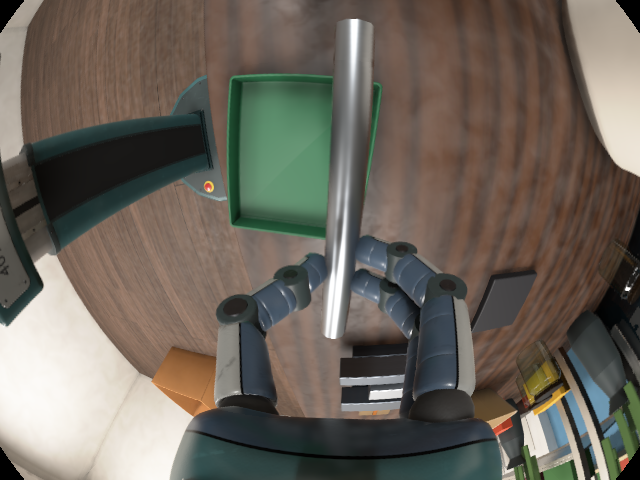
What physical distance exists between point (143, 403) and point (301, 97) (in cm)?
493.9

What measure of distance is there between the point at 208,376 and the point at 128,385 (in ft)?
10.341

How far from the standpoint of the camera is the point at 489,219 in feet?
0.765

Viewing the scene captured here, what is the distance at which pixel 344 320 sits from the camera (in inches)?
4.95

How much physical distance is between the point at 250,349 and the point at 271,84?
0.743ft

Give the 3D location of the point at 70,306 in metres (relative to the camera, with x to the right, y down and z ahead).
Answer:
(-3.826, 1.020, 1.891)

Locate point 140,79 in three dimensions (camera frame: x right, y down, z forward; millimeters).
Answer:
(-1033, -923, 796)

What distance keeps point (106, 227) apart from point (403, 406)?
7.267 feet

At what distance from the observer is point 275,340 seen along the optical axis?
1.237ft

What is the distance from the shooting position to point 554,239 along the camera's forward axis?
22.9 cm

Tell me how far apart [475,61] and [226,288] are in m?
1.594

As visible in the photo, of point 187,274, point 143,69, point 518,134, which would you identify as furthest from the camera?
point 187,274

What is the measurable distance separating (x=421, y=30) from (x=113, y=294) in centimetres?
301.1

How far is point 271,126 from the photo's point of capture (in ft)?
0.685

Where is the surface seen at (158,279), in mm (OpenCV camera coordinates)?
(-1290, 315, 1500)

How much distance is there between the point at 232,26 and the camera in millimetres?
156

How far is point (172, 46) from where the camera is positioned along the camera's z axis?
0.716 m

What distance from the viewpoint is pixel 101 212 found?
0.338 metres

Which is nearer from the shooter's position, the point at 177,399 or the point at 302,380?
the point at 302,380

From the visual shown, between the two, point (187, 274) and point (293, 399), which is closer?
point (187, 274)

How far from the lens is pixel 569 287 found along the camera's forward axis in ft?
0.877

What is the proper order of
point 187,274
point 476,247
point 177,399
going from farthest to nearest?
1. point 177,399
2. point 187,274
3. point 476,247

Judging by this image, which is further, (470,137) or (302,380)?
(302,380)
